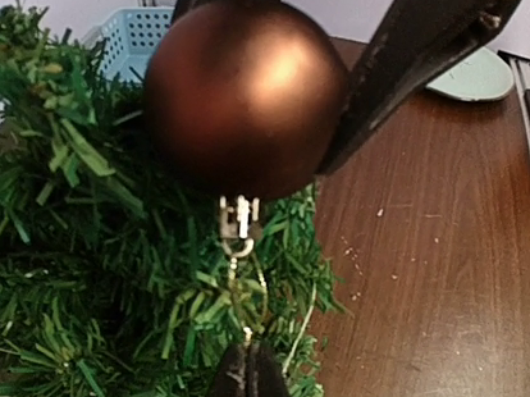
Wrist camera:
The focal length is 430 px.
Find the true width of the ball near (246, 91). Reply in plain English. -> The ball near (246, 91): about 4.2 cm.
What's the depth to the basket near (132, 33)? Reply in plain English. -> That's 65.4 cm.
Find the distance between the ball near (246, 91) and the camera. Reply in plain English. -> Its depth is about 8.0 cm.
